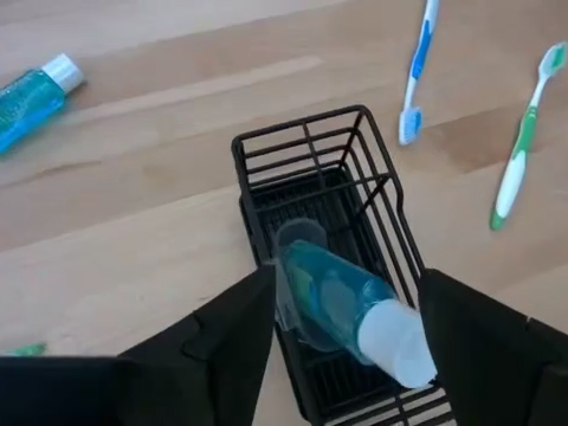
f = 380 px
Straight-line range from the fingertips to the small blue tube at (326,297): 5 centimetres.
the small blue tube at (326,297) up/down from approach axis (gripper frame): Down 3 centimetres.
